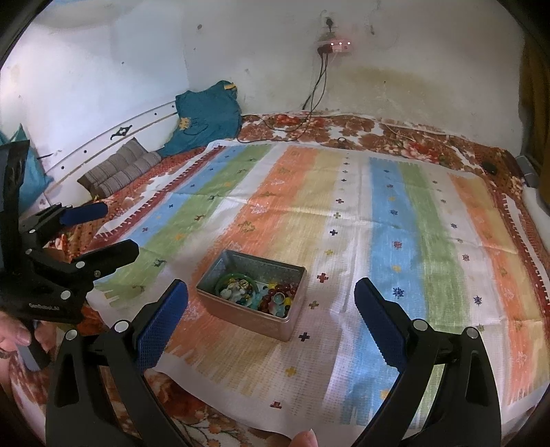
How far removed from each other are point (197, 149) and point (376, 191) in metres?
0.820

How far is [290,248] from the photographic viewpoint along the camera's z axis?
0.418 meters

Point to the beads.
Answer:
(280, 291)

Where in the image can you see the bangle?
(223,280)

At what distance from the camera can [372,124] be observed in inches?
33.69

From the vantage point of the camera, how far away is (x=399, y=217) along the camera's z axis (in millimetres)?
451

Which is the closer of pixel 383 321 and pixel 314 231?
pixel 383 321

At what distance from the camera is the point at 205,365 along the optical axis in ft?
0.781

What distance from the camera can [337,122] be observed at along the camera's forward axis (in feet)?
3.048

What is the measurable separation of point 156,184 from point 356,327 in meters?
0.788

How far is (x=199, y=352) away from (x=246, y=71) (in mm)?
1314

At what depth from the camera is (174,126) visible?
1.115m

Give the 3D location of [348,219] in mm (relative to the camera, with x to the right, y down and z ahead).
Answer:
(167, -14, 461)

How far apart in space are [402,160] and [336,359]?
0.753 meters

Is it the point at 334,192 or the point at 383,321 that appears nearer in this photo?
the point at 383,321

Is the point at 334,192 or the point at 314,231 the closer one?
the point at 314,231

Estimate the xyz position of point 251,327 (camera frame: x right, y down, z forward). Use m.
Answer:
(-0.033, 0.148, 0.279)

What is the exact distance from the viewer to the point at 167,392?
0.190 m

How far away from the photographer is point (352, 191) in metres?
0.542
